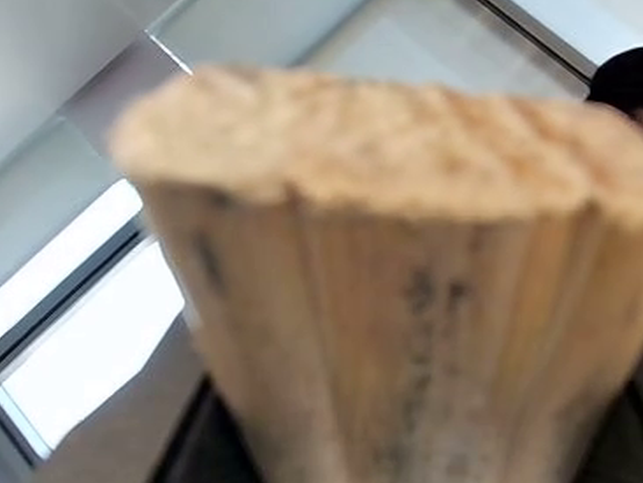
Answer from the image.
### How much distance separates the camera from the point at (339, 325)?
That's 0.058 m.

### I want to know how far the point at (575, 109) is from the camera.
0.063 m, roughly.

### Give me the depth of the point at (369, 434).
I'd estimate 0.064 m.

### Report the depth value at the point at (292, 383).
It's 0.064 m away.

